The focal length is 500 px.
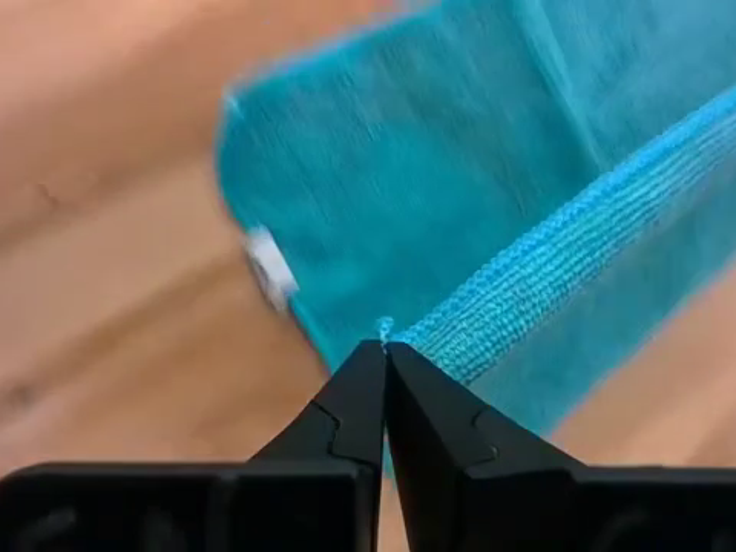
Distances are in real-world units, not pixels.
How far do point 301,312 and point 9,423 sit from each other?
3.82 inches

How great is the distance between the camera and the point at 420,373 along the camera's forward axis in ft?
0.283

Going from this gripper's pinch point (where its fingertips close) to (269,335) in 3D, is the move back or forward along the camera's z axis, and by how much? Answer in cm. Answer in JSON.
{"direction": "forward", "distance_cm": 6.4}

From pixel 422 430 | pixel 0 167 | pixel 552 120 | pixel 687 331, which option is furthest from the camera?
pixel 687 331

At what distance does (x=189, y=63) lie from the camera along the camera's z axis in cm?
16.4

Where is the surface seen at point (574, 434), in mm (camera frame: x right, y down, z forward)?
(90, 70, 220)

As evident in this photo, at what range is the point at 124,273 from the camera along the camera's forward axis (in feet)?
0.516

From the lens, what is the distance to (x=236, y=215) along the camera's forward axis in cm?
17.0

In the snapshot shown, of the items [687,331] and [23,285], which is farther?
[687,331]

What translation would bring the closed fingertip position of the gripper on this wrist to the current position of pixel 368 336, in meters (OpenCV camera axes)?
(-0.005, 0.002, 0.075)

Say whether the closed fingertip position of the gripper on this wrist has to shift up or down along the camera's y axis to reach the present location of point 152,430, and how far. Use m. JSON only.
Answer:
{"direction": "down", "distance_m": 0.031}

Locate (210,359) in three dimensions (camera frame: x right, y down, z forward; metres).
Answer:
(-0.054, 0.029, 0.167)

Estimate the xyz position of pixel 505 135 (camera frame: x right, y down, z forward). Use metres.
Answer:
(0.056, -0.057, 0.205)

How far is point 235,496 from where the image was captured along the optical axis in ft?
0.109

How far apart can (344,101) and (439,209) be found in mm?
54

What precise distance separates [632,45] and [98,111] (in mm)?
223

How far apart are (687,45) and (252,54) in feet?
0.668

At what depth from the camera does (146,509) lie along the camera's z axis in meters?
0.033

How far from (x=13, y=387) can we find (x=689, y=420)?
28.4 cm

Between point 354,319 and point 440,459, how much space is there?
4.70 inches

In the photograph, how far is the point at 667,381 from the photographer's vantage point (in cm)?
23.9

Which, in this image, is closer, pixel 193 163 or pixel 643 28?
pixel 193 163

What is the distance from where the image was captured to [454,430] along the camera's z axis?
0.219 ft

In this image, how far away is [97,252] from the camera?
0.154m

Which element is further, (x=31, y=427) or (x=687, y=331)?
(x=687, y=331)

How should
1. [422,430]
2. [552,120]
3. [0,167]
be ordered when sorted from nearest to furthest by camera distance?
[422,430] → [0,167] → [552,120]

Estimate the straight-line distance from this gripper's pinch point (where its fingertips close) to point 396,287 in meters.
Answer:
0.081
